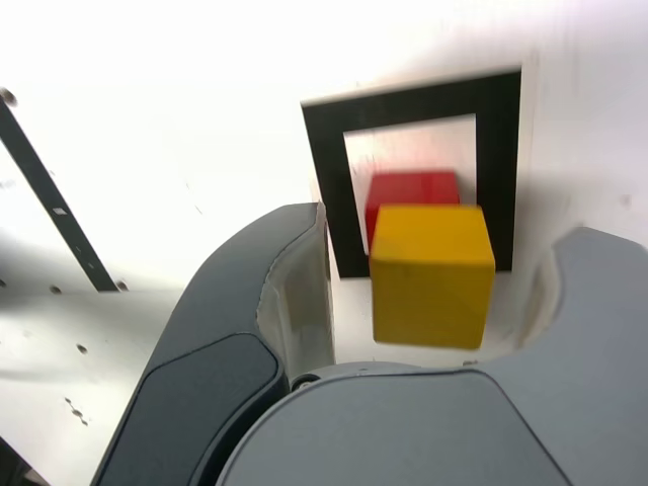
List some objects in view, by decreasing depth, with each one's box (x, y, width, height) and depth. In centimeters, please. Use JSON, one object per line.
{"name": "red cube", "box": [364, 171, 96, 81], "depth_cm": 18.2}
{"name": "black square frame", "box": [302, 69, 219, 209], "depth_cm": 17.3}

